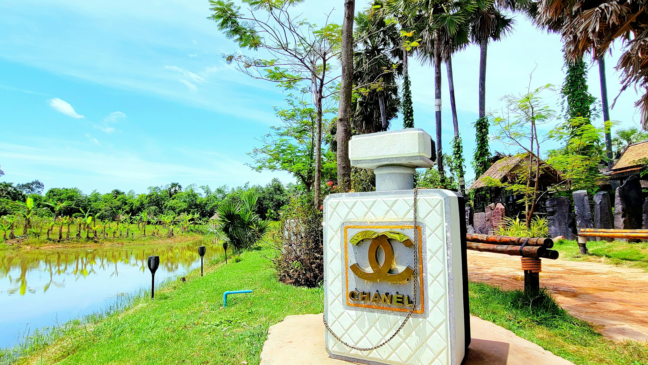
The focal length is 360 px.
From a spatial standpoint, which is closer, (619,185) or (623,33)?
(623,33)

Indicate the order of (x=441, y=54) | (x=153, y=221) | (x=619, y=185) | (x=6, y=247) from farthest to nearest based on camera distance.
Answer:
(x=153, y=221) > (x=6, y=247) > (x=441, y=54) > (x=619, y=185)

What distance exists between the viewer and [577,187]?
42.6 ft

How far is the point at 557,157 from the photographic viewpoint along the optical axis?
41.7 feet

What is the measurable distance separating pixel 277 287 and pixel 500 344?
4.17 metres

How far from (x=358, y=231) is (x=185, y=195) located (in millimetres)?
49121

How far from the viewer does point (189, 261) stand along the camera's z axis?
1661 centimetres

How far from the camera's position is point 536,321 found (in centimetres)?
404

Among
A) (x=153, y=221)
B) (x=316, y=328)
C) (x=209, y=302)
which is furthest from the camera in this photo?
(x=153, y=221)

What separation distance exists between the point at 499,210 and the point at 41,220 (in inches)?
1112

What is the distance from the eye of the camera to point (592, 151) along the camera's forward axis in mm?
12997

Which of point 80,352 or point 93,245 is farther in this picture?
point 93,245

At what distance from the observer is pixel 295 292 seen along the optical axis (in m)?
5.96

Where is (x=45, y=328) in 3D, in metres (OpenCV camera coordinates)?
(-4.66, 2.47, 6.26)

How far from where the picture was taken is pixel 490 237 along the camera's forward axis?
4.96 m

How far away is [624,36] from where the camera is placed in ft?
26.7

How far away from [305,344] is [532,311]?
298 cm

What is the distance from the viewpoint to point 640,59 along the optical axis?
26.0 ft

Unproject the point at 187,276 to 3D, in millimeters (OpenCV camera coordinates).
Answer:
(-3948, 2758, 10621)

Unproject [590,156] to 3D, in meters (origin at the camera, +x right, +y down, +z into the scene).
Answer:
(9.95, -0.94, 12.80)

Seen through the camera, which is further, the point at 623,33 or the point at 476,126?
the point at 476,126

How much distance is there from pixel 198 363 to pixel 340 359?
4.30 ft

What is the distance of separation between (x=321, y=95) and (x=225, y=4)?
325cm
